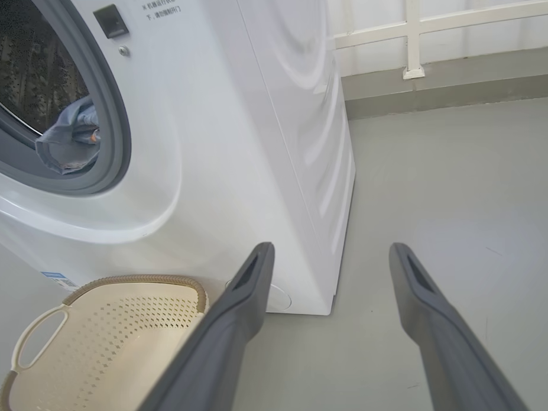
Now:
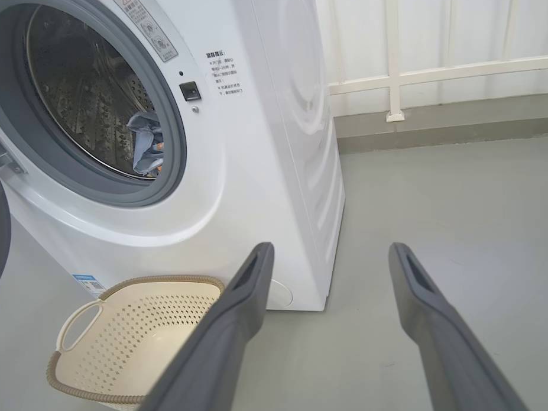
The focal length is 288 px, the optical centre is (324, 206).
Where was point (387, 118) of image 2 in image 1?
[404, 75]
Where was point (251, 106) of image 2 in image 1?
[199, 36]
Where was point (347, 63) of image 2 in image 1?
[354, 9]
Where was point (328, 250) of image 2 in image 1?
[334, 239]
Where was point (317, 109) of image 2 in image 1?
[317, 57]
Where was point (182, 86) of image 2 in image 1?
[99, 14]
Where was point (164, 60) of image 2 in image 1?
out of view
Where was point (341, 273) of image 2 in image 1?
[351, 265]
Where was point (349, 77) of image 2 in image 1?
[357, 26]
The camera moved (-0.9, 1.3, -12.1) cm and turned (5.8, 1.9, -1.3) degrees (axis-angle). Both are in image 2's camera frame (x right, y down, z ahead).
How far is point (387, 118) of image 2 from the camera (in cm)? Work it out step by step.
Match in image 1: (404, 75)
Lens distortion: small
Corrected for the turn = (404, 75) rotated by (-5.8, -1.9, 1.3) degrees = (393, 111)
Parallax in y = 111 − 118 = -7 px, too small to triangulate
Depth by eye ≈ 107.1 cm
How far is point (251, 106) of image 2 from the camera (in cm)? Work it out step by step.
Match in image 1: (199, 36)
Lens distortion: small
Corrected for the turn = (199, 36) rotated by (-5.8, -1.9, 1.3) degrees = (198, 68)
Parallax in x = 198 − 251 = -53 px
Pixels from centre = 198 − 324 = -126 px
Depth = (focal length × move right − pixels from centre × move ahead) / parallax = (288 × (-0.9) − (-126) × (-12.1)) / (-53) = (-259.2 − 1524.6) / (-53) = -1783.8 / (-53) = 33.7 cm
